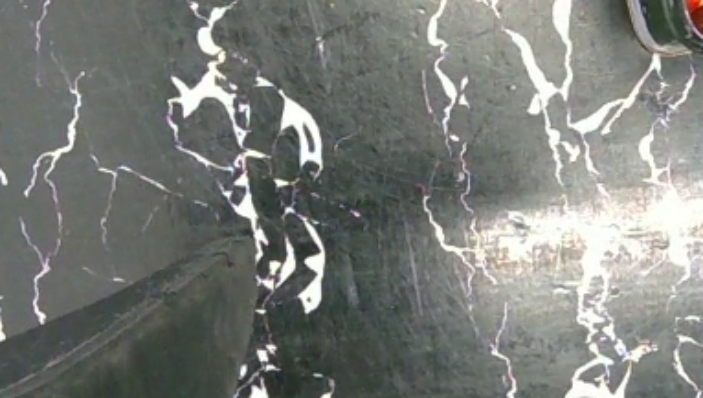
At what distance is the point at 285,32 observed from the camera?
289 millimetres

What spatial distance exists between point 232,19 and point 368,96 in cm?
5.4

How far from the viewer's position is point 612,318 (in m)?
0.294

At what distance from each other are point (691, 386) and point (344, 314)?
138mm

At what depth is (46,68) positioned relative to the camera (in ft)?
0.978

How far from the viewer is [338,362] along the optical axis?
1.002 feet

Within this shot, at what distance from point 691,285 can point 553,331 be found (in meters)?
0.056

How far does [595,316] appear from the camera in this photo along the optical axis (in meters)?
0.294

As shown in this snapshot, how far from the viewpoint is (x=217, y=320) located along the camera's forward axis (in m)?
0.139

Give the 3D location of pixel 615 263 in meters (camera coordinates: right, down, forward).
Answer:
(0.100, 0.025, 0.291)

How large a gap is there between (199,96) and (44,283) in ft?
0.288

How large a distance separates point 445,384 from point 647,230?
3.80 inches

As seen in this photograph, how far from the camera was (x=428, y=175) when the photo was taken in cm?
29.2

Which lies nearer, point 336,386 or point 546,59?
point 546,59

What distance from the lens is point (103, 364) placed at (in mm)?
101

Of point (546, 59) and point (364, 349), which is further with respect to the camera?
point (364, 349)

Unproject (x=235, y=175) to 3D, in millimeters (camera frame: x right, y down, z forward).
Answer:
(-40, -9, 298)

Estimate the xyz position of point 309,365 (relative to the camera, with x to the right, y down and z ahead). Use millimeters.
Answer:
(-14, 62, 307)

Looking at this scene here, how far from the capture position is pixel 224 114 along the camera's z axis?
0.969 ft

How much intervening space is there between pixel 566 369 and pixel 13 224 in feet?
0.683

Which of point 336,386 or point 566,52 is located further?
point 336,386
